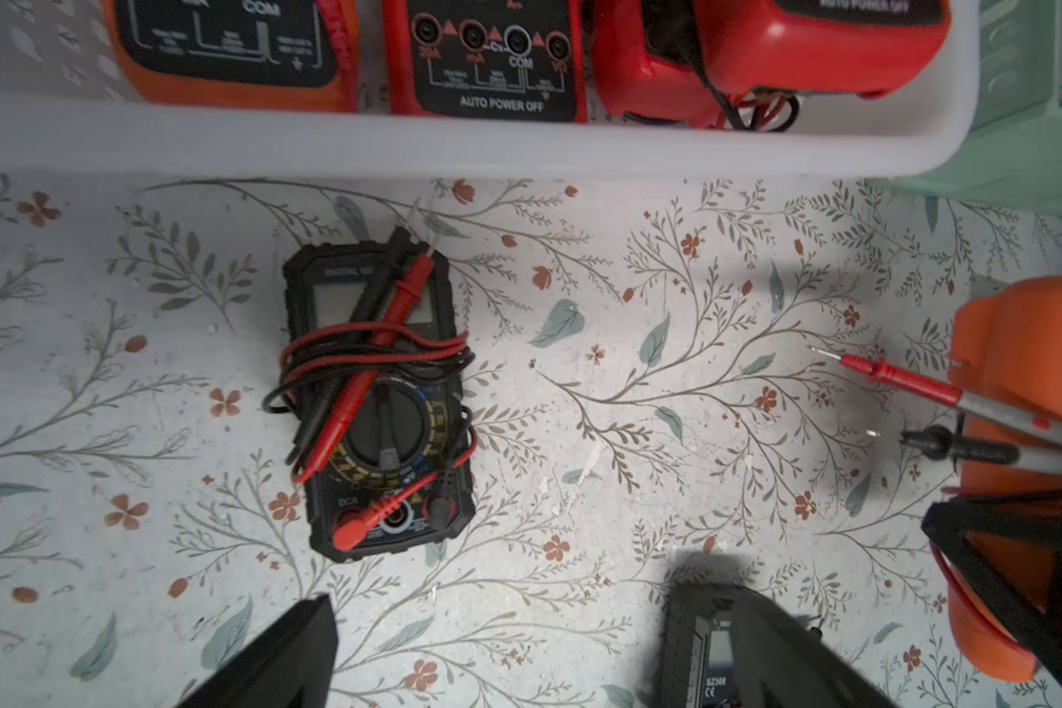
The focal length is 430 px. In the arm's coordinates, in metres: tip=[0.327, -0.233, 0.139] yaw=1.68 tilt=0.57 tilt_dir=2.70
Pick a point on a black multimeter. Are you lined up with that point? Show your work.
Black multimeter: pixel (340, 280)
Where the gripper would land: (460, 512)
Gap right in the image ≈ -0.047 m
Gap up in the image ≈ 0.089 m
Image right, in the arm's axes = (cos(yaw), sin(yaw)) = (cos(1.68), sin(1.68)) = (-0.109, 0.994)
Image up, in the arm's axes = (-sin(yaw), cos(yaw)) = (-0.994, -0.109)
Move = gap right · image right + gap up · image up = -0.047 · (-0.109, 0.994) + 0.089 · (-0.994, -0.109) = (-0.083, -0.056) m
New position = tip + move = (0.327, -0.233) + (-0.083, -0.056) = (0.244, -0.289) m
Length of the move = √((-0.083)² + (-0.056)²) = 0.100 m
Lined up (within 0.02 m)? 0.100 ≥ 0.02, so no
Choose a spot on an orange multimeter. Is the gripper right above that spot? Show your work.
Orange multimeter: pixel (234, 54)
Where the gripper would land: (460, 512)
Gap right in the image ≈ -0.079 m
Gap up in the image ≈ 0.154 m
Image right, in the arm's axes = (cos(yaw), sin(yaw)) = (cos(1.68), sin(1.68)) = (-0.109, 0.994)
Image up, in the arm's axes = (-sin(yaw), cos(yaw)) = (-0.994, -0.109)
Move = gap right · image right + gap up · image up = -0.079 · (-0.109, 0.994) + 0.154 · (-0.994, -0.109) = (-0.144, -0.095) m
New position = tip + move = (0.327, -0.233) + (-0.144, -0.095) = (0.183, -0.328) m
Length of the move = √((-0.144)² + (-0.095)²) = 0.173 m
Lined up (within 0.02 m)? 0.173 ≥ 0.02, so no
